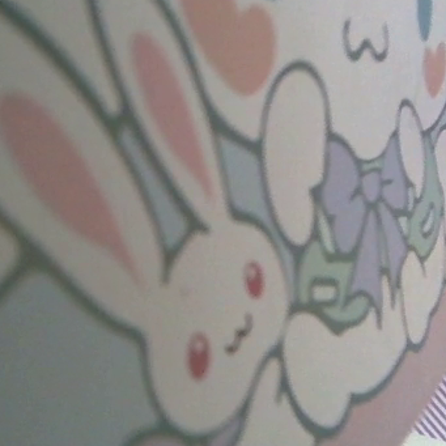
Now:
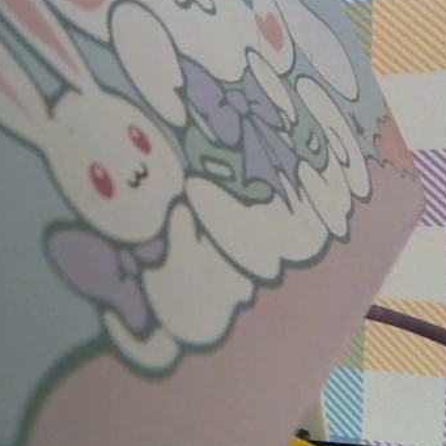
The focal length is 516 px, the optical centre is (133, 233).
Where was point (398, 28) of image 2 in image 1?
out of view
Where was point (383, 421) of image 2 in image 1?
out of view
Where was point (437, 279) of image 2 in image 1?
out of view
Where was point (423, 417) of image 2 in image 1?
out of view
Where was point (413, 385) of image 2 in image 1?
out of view
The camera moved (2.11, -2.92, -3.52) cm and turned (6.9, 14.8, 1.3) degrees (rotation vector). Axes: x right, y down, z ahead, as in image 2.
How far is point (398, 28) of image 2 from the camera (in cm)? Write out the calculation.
Same point in image 1: out of view, so can't triangulate
Depth ≈ 58.7 cm
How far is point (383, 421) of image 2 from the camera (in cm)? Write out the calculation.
Same point in image 1: out of view, so can't triangulate
Depth ≈ 61.7 cm
